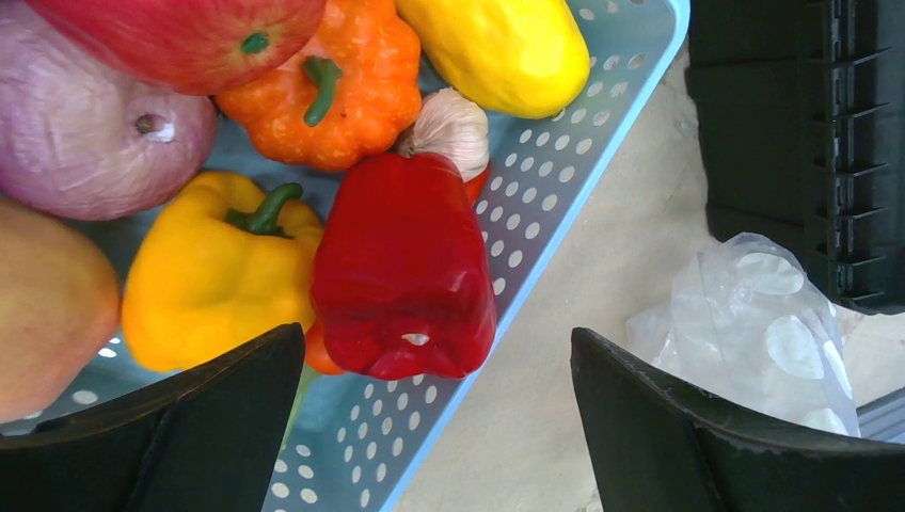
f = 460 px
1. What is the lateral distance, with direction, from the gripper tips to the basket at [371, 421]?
Left: 4cm.
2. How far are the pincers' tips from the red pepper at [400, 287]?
2cm.
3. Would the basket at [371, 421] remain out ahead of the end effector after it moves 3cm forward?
Nope.
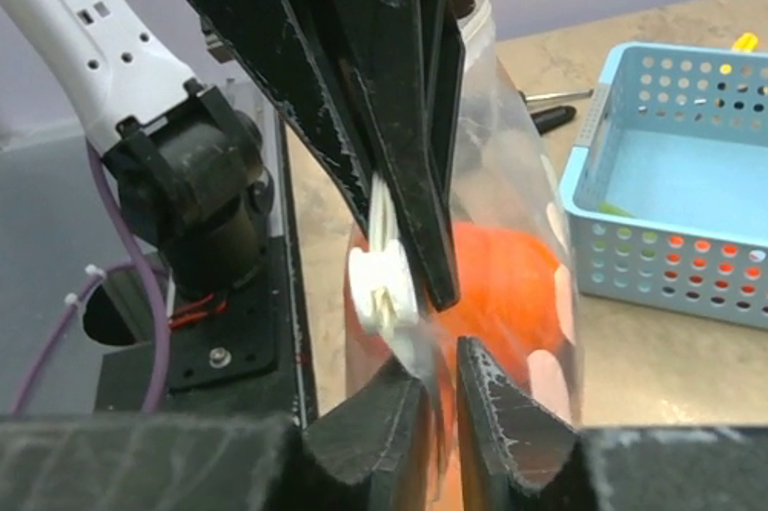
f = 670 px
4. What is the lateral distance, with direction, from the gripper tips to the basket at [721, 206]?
Right: 21cm.
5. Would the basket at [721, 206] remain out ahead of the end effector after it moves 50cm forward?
Nope.
